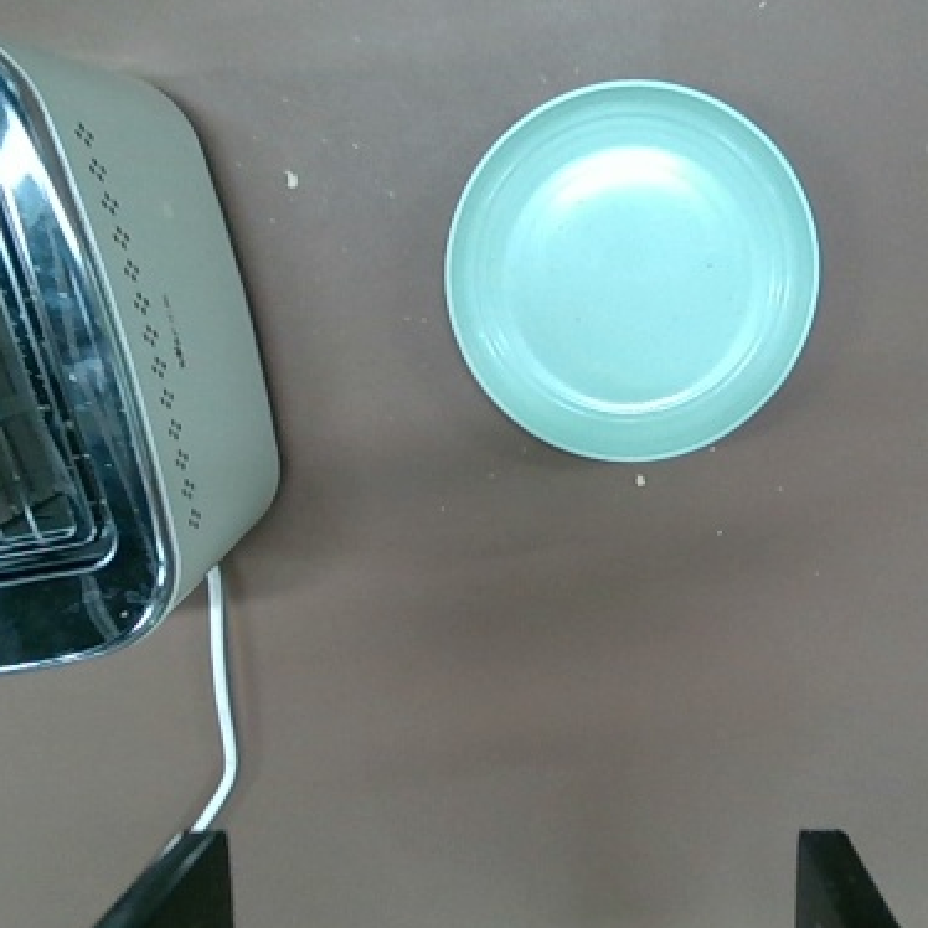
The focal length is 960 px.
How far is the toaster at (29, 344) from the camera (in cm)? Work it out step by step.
Actual span: about 24.1 cm
Edge pixels: (29, 50), (29, 668)
Span in the image = 668 - 50 = 618 px
Distance = focal length * actual span / span in the image = 960 * 24.1 / 618 = 37.4 cm
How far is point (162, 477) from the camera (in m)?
0.39
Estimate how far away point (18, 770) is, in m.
0.61
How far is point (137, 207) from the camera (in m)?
0.40
